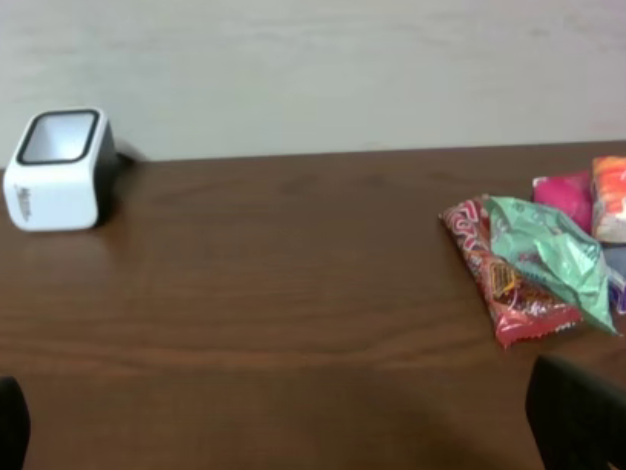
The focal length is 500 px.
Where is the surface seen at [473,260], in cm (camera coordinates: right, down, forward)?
(12.2, 1.9, 39.5)

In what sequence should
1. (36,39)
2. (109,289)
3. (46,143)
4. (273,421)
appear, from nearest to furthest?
(273,421) < (109,289) < (46,143) < (36,39)

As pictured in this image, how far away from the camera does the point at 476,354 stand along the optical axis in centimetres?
33.4

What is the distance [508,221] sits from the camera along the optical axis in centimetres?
39.0

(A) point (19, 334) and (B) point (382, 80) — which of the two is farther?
(B) point (382, 80)

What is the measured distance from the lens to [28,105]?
563 mm

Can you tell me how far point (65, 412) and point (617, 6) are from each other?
0.65 metres

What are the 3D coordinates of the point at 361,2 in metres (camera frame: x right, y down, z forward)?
(0.050, -0.247, 0.532)

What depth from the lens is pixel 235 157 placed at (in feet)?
2.02

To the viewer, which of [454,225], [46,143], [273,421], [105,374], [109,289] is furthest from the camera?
[46,143]

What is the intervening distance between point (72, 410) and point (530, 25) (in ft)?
1.88

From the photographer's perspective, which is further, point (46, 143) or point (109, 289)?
point (46, 143)

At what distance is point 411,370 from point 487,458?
0.07 meters

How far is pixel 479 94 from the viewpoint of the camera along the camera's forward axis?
595 millimetres

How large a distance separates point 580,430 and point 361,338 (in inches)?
10.39

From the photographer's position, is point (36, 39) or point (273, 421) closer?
point (273, 421)

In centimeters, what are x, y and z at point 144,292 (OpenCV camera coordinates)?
(-13.4, 4.6, 38.7)

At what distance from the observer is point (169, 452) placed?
0.27m

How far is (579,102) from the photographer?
608mm

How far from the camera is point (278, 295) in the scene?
385 millimetres

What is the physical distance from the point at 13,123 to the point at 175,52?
0.740 feet

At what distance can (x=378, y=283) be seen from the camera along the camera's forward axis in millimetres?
398

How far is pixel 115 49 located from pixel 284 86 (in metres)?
0.20
